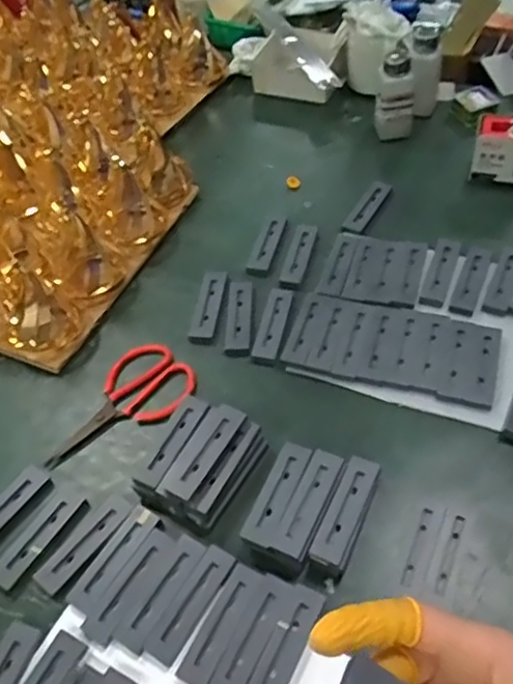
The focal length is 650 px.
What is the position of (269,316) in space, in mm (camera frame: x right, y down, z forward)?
(17, -31, 801)

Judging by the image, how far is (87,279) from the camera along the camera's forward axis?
0.831 metres

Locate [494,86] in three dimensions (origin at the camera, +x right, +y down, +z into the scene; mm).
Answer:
(377, -404, 1012)

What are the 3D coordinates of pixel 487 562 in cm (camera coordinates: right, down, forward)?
(21.7, 20.6, 61.1)

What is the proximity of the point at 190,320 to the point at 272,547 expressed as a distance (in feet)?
1.025

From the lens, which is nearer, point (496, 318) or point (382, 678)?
point (382, 678)

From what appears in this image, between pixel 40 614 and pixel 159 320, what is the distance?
1.165 ft

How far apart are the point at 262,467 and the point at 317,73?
0.648 metres

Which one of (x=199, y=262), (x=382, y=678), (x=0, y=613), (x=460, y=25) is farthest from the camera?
(x=460, y=25)

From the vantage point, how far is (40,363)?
2.594ft

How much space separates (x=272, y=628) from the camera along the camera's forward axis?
0.589 metres

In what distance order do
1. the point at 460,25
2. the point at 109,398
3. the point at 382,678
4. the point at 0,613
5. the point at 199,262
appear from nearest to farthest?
the point at 382,678 → the point at 0,613 → the point at 109,398 → the point at 199,262 → the point at 460,25

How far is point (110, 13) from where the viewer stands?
41.88 inches

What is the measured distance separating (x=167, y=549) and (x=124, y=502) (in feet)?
0.226

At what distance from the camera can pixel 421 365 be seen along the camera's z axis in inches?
28.86

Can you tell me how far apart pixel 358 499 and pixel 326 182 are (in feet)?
1.610

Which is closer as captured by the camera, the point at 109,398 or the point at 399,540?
the point at 399,540

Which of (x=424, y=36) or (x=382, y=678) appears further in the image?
(x=424, y=36)

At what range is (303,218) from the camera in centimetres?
90.0

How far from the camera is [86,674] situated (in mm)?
580

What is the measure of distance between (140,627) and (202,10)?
1.057 meters

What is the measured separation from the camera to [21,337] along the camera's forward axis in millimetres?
807

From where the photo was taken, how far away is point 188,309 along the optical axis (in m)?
0.822
